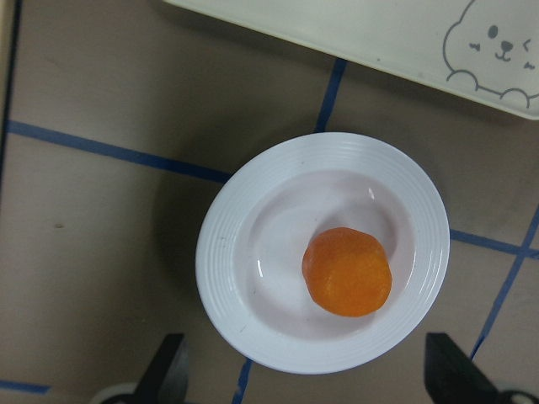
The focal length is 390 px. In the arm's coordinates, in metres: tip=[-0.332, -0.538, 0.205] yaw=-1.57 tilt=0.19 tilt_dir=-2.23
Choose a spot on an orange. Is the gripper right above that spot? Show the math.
Orange: pixel (345, 265)
Spot straight below the gripper: (256, 226)
Gap right in the picture ≈ 0.063 m
Gap up in the picture ≈ -0.023 m
Picture right, in the arm's axes = (cos(yaw), sin(yaw)) = (cos(-1.57), sin(-1.57)) = (0.001, -1.000)
Picture up, in the arm's axes = (-sin(yaw), cos(yaw)) = (1.000, 0.001)
Move = gap right · picture right + gap up · picture up = 0.063 · (0.001, -1.000) + (-0.023) · (1.000, 0.001) = (-0.023, -0.063) m
New position = tip + move = (-0.332, -0.538) + (-0.023, -0.063) = (-0.355, -0.601) m
Distance to move = √((-0.023)² + (-0.063)²) = 0.067 m
Lined up (within 0.02 m)? 0.067 ≥ 0.02, so no
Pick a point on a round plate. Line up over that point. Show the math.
Round plate: pixel (317, 183)
Spot straight below the gripper: (256, 226)
Gap right in the picture ≈ 0.051 m
Gap up in the picture ≈ 0.035 m
Picture right, in the arm's axes = (cos(yaw), sin(yaw)) = (cos(-1.57), sin(-1.57)) = (0.001, -1.000)
Picture up, in the arm's axes = (-sin(yaw), cos(yaw)) = (1.000, 0.001)
Move = gap right · picture right + gap up · picture up = 0.051 · (0.001, -1.000) + 0.035 · (1.000, 0.001) = (0.035, -0.051) m
New position = tip + move = (-0.332, -0.538) + (0.035, -0.051) = (-0.297, -0.589) m
Distance to move = √(0.035² + (-0.051)²) = 0.062 m
Lined up already (within 0.02 m)? 0.062 ≥ 0.02, so no
